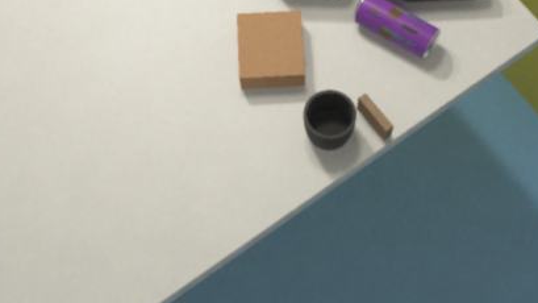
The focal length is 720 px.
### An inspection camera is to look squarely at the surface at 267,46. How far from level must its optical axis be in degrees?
90

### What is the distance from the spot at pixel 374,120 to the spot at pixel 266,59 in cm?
19.0

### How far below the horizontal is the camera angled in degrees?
68

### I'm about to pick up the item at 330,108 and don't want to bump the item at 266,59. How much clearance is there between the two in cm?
4.4

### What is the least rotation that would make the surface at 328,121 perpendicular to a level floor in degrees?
90

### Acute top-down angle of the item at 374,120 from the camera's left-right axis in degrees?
54

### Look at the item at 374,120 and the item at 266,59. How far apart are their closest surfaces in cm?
8.8

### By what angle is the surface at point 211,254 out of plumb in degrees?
90

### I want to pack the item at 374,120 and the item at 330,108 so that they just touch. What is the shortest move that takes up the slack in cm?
1.7

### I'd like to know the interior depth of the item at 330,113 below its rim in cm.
5.4

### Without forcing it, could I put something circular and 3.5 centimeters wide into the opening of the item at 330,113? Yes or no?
Yes

